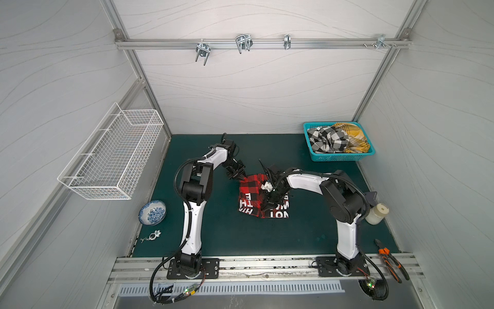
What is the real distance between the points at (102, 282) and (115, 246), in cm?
12.4
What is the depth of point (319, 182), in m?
0.572
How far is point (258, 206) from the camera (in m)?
0.905
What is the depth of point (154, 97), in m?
1.040
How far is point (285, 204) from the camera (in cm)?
88.1
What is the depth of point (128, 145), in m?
0.753
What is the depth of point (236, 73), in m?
0.951
